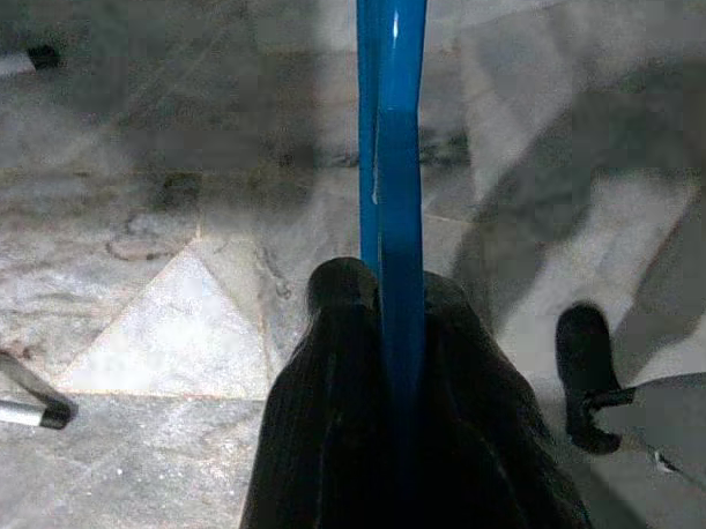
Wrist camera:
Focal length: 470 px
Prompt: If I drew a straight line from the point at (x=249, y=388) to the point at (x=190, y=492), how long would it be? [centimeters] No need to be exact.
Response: 16

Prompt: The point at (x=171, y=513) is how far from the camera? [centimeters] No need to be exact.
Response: 64

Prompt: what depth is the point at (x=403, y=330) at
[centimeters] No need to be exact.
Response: 7

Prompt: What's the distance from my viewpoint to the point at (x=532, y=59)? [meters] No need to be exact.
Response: 0.64

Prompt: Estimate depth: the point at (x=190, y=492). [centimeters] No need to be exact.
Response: 64

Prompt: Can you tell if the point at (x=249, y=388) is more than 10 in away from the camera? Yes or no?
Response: Yes

